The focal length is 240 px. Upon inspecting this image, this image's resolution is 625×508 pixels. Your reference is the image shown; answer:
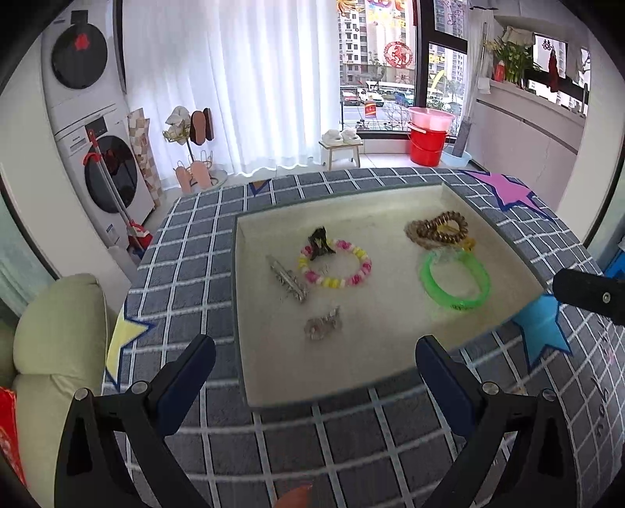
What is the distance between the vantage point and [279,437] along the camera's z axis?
91mm

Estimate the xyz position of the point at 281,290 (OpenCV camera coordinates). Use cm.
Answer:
(-2.1, 1.4, 15.2)

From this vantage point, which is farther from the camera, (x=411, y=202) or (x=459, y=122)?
(x=459, y=122)

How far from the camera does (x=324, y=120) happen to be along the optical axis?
4.856 feet

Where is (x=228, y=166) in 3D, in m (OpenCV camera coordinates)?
(-0.653, -0.765, 1.628)

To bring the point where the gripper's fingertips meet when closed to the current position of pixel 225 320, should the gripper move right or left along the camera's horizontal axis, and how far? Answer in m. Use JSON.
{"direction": "left", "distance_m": 0.055}

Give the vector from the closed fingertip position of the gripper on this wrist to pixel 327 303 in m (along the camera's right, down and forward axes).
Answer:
(0.008, -0.013, 0.012)

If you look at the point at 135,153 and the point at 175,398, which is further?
the point at 135,153

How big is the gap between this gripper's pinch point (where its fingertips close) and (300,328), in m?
0.008

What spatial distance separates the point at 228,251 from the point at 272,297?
67 mm

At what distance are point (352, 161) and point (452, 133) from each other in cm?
99.2

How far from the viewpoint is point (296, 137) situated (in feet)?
5.09

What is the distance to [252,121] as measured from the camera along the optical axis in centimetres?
141.4

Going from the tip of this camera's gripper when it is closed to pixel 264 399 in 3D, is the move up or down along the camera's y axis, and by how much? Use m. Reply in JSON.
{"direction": "down", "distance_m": 0.030}

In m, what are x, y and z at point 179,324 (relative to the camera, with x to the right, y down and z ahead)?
(-0.091, 0.038, 0.141)

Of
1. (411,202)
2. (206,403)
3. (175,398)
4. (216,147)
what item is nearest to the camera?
(175,398)

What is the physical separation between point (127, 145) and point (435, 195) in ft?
5.77

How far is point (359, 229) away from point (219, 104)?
1688 millimetres

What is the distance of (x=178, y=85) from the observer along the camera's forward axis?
1135mm

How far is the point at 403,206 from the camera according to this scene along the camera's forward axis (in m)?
0.21

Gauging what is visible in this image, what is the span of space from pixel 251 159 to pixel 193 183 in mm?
464

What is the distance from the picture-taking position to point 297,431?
0.09m

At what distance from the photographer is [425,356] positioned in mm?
91

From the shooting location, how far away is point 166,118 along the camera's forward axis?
1.27m

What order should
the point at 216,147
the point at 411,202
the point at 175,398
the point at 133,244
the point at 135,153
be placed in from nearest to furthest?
1. the point at 175,398
2. the point at 411,202
3. the point at 133,244
4. the point at 135,153
5. the point at 216,147

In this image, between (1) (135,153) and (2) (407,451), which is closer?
(2) (407,451)

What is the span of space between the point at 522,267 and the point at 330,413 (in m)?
0.18
